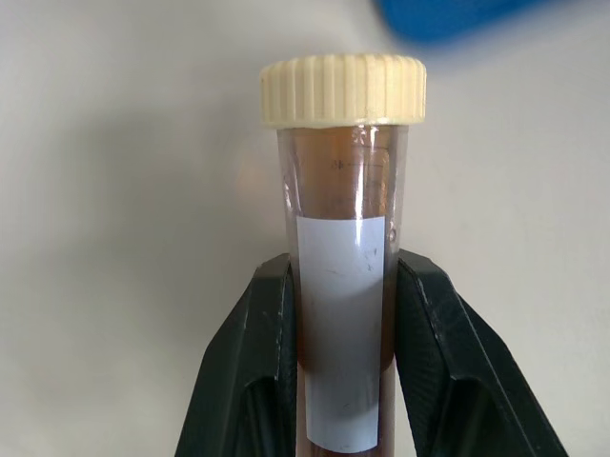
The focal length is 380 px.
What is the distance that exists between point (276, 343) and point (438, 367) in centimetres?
2.7

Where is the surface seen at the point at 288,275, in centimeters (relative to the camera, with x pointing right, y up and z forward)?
(-0.3, -1.0, 8.0)

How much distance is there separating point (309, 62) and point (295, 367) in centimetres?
5.8

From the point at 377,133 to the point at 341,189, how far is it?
0.041 feet

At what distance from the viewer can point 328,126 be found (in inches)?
2.67

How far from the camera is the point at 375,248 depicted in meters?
0.075

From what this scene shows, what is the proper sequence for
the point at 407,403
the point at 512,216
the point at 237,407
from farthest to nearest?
1. the point at 512,216
2. the point at 407,403
3. the point at 237,407

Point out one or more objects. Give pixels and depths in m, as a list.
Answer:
- brown tube (343, 276): 0.075 m

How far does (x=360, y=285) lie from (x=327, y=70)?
0.040 meters

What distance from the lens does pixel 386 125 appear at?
0.233 ft

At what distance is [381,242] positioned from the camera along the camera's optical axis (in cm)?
7.5

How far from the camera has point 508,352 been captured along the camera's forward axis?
0.204ft

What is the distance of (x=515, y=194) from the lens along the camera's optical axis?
0.119 m

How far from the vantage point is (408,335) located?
0.074 metres

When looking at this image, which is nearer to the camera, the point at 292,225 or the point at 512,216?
the point at 292,225

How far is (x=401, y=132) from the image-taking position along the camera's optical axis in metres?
0.078

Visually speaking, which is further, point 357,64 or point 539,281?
point 539,281

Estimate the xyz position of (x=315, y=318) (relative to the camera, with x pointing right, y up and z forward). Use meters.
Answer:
(0.003, -0.018, 0.079)
